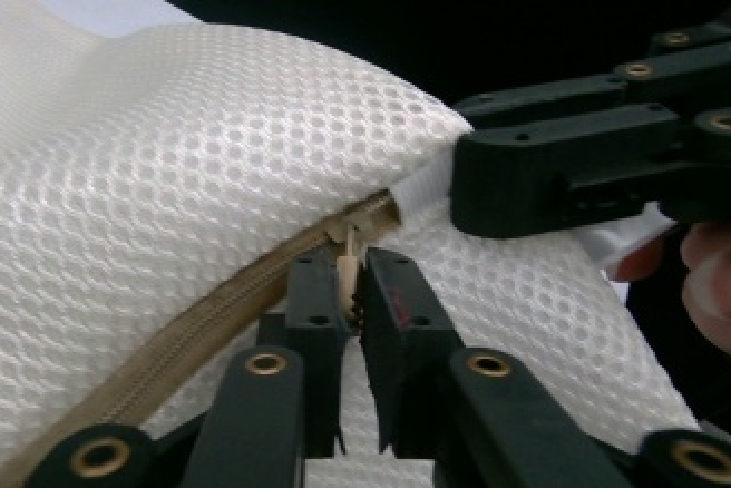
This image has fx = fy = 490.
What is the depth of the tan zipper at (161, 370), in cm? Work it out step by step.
Physical span: about 1.1 cm
Opposite edges: (143, 346), (175, 388)
Span in the image = sqrt((175 - 143)^2 + (388 - 346)^2) = 53 px
Depth = focal length * physical span / span in the image = 490 * 1.1 / 53 = 10.2 cm
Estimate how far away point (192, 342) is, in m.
0.099
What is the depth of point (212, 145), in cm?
11.3
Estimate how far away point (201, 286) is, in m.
0.100
